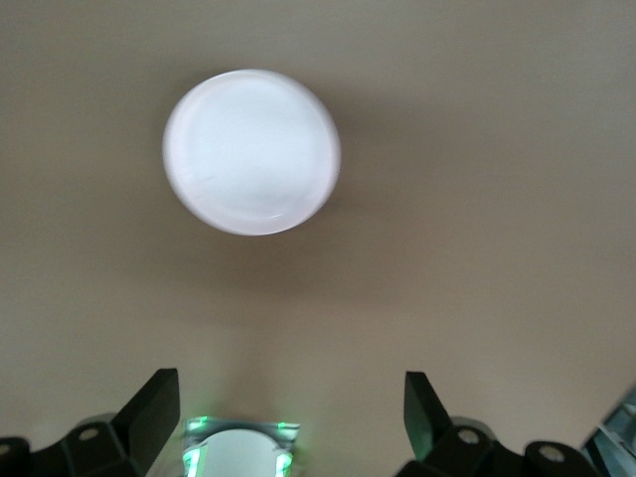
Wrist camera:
Prompt: What depth would a depth sensor at the camera report for the surface at [144, 207]? Report lengths in mm. Use a full sentence.
Response: Seen from the camera, the surface at [144, 207] lies at a depth of 460 millimeters.

Prompt: Less than 1000 millimeters between the lens and the surface at [401, 97]? Write 1 for yes and 0 for no.
Response: 1

Prompt: nearer the camera? the surface at [42, 379] or the surface at [475, 227]
Use a full sentence.
Response: The surface at [42, 379] and the surface at [475, 227] differ in depth, and the closer of them is the surface at [475, 227].

Prompt: Which object lies further away from the lens, the surface at [231, 381] or the surface at [465, 169]? Use a full sentence.
Response: Comparing the surface at [231, 381] with the surface at [465, 169], the object at greater depth is the surface at [231, 381].

